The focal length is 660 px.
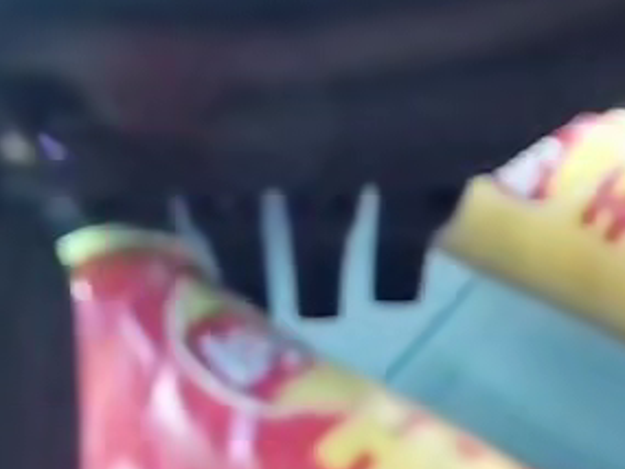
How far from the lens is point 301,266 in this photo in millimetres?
122

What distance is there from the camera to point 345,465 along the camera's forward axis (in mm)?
84

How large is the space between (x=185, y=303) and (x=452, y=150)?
5.6 cm

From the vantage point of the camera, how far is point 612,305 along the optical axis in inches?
5.70

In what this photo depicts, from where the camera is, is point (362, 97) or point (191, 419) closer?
point (362, 97)

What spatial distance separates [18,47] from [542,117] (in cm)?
4.4

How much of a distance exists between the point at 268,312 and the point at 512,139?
0.076 m

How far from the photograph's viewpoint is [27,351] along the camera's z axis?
66 mm

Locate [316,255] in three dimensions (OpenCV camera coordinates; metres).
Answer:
(0.001, 0.004, 0.120)

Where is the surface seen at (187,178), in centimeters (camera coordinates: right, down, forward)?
(-1.2, -0.5, 6.5)

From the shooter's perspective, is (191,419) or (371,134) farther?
(191,419)

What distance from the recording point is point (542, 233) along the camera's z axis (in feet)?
0.489

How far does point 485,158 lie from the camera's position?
0.066 meters

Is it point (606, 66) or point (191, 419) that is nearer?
point (606, 66)

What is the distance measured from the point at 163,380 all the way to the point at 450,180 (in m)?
0.053

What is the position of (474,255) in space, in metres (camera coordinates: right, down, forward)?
(0.039, 0.005, 0.161)

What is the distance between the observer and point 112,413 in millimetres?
95

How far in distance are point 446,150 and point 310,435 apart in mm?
45

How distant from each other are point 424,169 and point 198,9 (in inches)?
1.04

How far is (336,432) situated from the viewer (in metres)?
0.088

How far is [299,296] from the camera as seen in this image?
0.417ft
